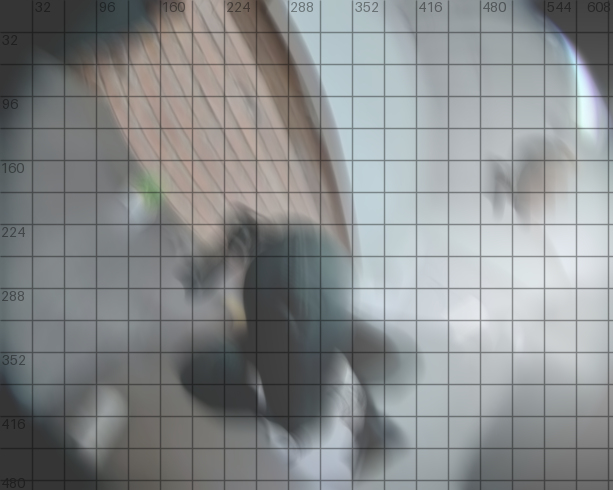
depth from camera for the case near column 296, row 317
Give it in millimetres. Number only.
64
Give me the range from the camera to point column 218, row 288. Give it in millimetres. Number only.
414
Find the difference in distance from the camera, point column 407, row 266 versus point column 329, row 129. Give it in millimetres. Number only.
596
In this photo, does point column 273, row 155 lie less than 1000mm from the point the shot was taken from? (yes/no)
yes
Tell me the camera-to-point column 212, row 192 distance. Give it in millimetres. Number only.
460
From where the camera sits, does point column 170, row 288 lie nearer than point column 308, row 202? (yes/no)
yes
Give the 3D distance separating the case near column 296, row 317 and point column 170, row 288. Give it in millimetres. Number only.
307
